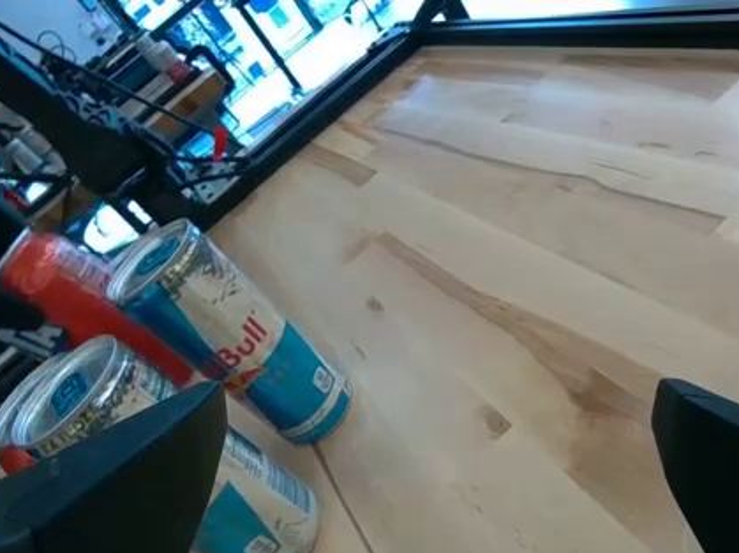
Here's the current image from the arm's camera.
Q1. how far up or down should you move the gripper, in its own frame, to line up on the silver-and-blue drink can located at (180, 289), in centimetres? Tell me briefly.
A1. Go 2.2 cm down.

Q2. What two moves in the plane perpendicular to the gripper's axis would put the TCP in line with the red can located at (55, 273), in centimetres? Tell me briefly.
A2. Move 18.8 cm left and 2.8 cm down.

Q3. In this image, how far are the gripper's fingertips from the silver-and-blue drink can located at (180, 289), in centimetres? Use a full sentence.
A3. The gap between the jaw tips and the silver-and-blue drink can located at (180, 289) is about 18.4 cm.

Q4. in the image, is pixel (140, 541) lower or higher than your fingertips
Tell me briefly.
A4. Pixel (140, 541) is lower in the image.

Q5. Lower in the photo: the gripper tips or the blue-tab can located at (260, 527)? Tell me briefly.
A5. In the photo, the blue-tab can located at (260, 527) appears lower than the gripper tips.

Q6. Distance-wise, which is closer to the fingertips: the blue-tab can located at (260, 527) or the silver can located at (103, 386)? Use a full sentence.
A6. Considering the blue-tab can located at (260, 527) and the silver can located at (103, 386), the one nearest the gripper tips turns out to be the silver can.

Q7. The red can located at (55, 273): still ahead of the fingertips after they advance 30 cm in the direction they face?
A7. No.

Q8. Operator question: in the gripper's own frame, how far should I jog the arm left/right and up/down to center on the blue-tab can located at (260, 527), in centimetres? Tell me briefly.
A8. The gripper should go 7.1 cm left and 12.3 cm down.

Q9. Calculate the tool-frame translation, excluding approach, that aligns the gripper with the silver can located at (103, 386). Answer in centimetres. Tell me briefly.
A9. The gripper should go 11.7 cm left and 4.1 cm down.

